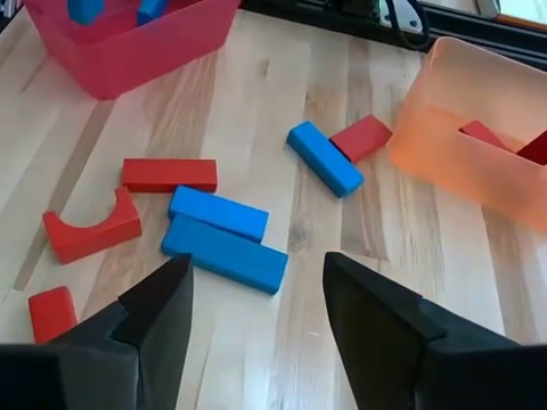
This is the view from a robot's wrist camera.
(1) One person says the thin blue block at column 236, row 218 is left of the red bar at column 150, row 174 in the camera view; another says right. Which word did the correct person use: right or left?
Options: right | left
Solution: right
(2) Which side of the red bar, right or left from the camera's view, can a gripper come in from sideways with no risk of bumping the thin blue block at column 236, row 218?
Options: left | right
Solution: left
